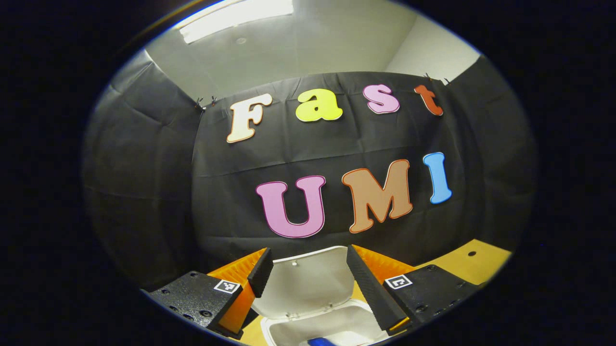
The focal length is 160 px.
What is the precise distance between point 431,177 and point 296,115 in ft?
2.508

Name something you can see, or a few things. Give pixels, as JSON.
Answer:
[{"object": "blue pop can", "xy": [321, 341]}, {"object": "white bin", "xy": [332, 324]}, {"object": "wooden table", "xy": [477, 262]}]

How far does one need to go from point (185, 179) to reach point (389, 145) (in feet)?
3.277

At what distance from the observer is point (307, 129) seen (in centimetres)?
66.6

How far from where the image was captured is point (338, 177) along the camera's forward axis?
618 millimetres

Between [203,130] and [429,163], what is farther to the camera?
[203,130]

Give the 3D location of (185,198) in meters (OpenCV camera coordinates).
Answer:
(-0.600, 0.133, 0.552)

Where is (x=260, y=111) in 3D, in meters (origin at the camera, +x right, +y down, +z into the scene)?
(-0.252, -0.378, 0.708)

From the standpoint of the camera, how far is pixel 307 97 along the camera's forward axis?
2.322 ft

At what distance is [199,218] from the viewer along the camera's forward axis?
606mm

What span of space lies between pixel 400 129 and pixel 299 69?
4.870 feet

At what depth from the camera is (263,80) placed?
1.463 meters

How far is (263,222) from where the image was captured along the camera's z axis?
2.058 ft

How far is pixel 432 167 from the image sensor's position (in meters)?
0.575

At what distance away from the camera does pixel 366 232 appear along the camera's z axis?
1.936 feet

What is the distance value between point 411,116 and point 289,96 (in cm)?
66.6
